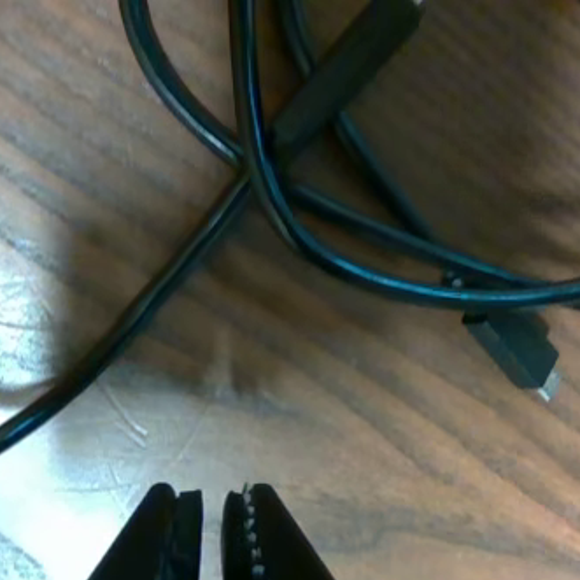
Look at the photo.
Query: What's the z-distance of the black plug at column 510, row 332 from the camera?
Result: 11.8 cm.
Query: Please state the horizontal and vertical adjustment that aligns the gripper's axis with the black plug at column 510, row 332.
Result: 6.3 cm to the right, 1.7 cm up.
